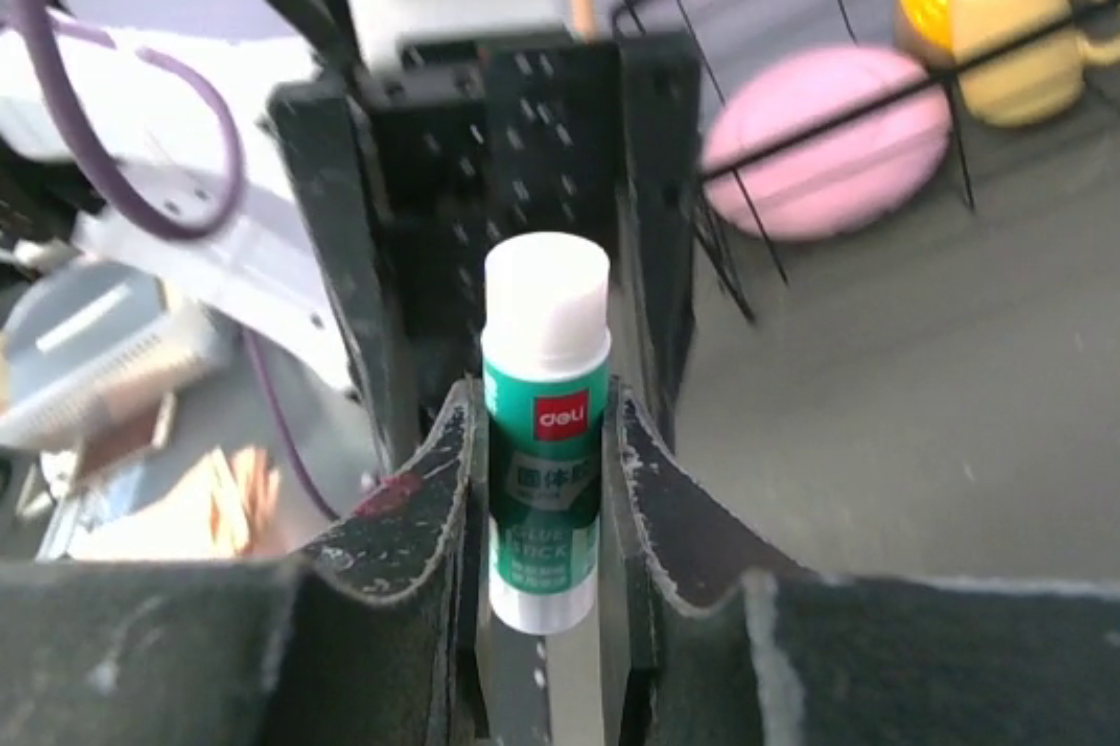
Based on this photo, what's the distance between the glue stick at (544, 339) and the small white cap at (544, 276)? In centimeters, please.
0.9 centimeters
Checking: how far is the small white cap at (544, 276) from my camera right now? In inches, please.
4.3 inches
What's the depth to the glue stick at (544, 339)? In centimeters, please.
11.2 centimeters
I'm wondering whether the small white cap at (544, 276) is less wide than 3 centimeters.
Yes
